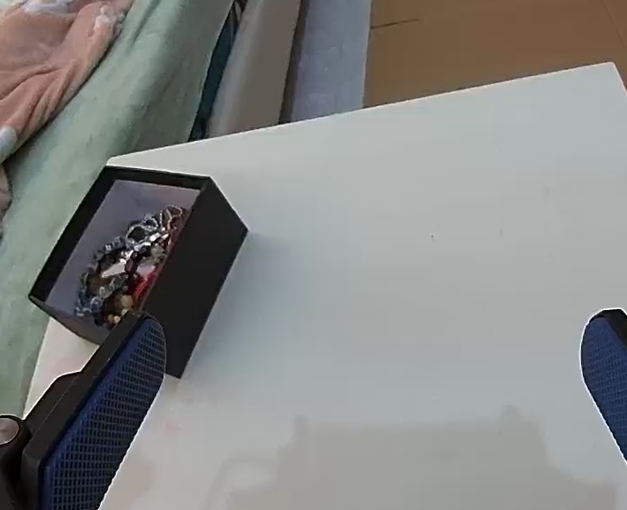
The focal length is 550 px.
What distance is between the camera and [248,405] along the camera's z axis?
1.003ft

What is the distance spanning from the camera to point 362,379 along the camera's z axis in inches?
11.45

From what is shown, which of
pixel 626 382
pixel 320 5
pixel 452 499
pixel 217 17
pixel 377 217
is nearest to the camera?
pixel 626 382

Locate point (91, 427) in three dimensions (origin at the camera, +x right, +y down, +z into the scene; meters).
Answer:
(-0.038, 0.030, 0.084)

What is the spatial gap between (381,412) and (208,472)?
105 mm

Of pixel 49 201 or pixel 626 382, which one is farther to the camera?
pixel 49 201

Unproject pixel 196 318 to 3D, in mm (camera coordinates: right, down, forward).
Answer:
(-73, 41, 337)

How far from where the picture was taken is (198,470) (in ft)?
0.961

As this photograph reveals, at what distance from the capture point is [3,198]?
501mm

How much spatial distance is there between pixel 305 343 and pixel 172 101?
408mm

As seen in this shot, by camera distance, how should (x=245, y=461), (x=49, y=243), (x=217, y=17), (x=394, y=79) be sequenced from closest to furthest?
(x=245, y=461) → (x=49, y=243) → (x=217, y=17) → (x=394, y=79)

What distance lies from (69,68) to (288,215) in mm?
407

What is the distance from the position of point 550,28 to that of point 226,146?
86.7 centimetres

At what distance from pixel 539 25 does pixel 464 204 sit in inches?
35.20

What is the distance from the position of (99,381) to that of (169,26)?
25.20 inches

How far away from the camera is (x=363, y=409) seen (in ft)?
0.922

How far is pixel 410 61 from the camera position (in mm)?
1072

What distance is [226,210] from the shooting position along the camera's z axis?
1.149 ft

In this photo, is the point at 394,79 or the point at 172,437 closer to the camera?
the point at 172,437

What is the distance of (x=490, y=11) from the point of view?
3.523ft

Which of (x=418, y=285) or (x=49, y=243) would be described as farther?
(x=49, y=243)

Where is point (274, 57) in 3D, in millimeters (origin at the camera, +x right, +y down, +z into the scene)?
(-77, -363, 962)

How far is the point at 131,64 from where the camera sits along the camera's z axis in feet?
1.947
